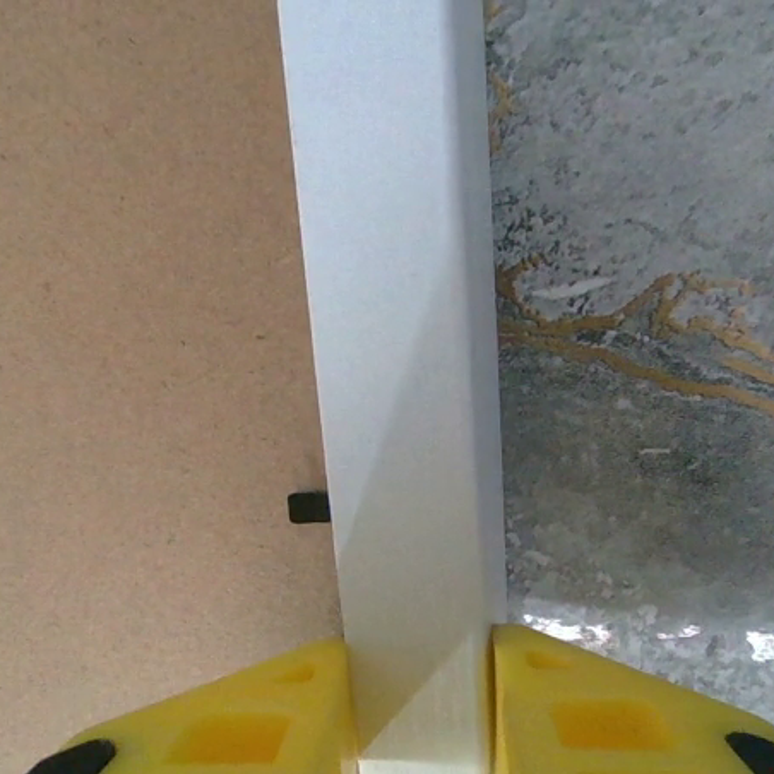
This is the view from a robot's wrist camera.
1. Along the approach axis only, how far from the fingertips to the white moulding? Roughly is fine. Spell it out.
one centimetre
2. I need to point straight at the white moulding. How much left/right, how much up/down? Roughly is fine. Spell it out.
left zero centimetres, then up seven centimetres
